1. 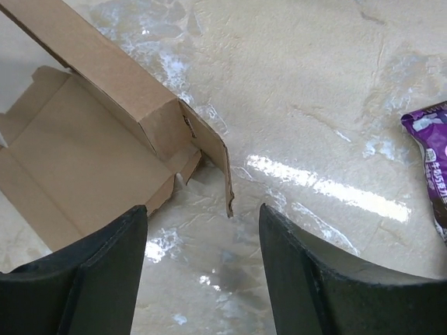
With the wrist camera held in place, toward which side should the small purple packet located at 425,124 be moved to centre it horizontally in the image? left
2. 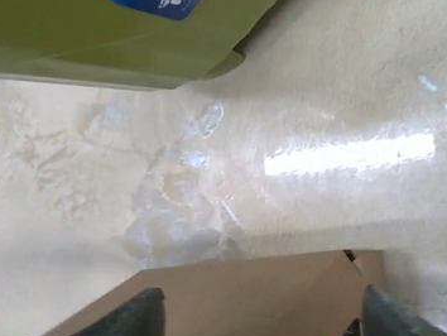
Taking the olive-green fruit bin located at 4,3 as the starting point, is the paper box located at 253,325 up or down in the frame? down
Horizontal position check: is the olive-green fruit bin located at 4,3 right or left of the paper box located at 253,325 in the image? left
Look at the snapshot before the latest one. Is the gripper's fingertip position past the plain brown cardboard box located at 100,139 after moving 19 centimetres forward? yes
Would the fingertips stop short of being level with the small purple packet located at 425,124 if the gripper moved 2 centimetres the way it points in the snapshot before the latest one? yes
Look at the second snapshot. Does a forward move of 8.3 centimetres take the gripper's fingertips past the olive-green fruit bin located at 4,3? yes
